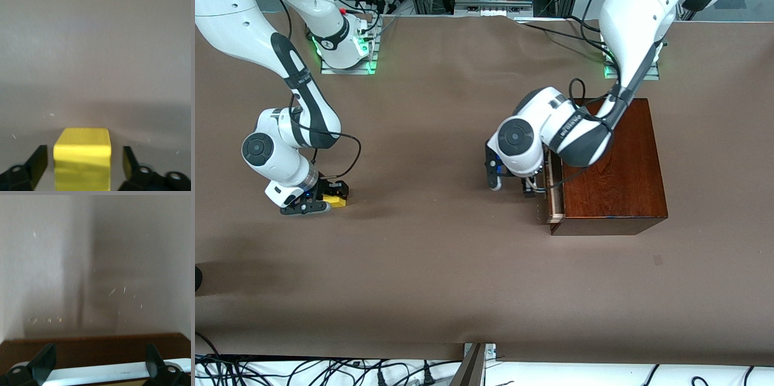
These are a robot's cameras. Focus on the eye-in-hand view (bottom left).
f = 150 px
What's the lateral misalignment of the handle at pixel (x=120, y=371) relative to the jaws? Right: 0.9 inches
